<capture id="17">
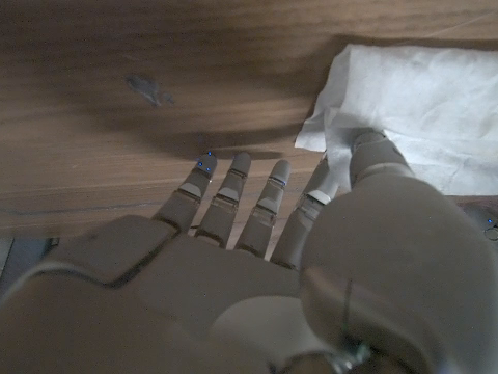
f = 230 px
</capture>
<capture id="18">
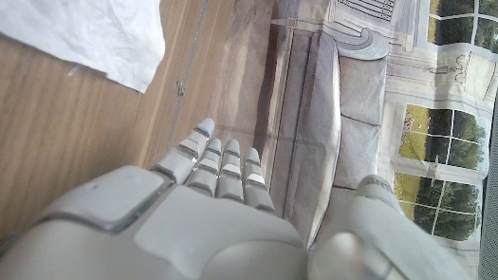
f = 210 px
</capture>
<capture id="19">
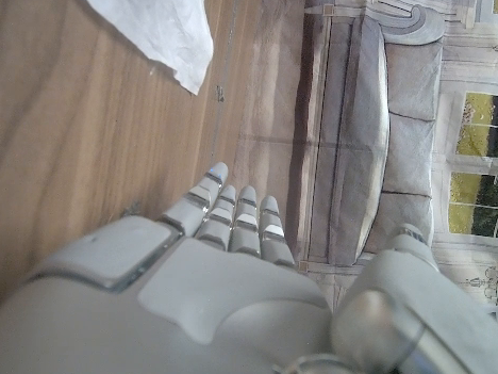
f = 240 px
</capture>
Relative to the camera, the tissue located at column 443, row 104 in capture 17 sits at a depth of 99 millimeters.
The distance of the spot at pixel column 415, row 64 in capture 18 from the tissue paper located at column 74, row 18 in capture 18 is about 816 millimeters.
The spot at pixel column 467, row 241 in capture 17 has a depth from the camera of 48 millimeters.
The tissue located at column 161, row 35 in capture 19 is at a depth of 162 millimeters.
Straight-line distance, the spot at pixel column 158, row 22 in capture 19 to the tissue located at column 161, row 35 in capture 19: 6 millimeters.
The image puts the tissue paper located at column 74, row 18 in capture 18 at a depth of 116 millimeters.
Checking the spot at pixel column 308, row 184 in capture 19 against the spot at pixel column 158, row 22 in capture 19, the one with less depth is the spot at pixel column 158, row 22 in capture 19.
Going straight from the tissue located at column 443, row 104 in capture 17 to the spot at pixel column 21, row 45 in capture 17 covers 163 millimeters.
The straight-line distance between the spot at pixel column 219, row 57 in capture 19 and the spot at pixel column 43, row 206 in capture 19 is 286 millimeters.
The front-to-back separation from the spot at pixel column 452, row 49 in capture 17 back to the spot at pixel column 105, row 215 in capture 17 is 250 millimeters.
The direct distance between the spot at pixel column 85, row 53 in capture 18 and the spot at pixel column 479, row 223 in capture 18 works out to 957 millimeters.
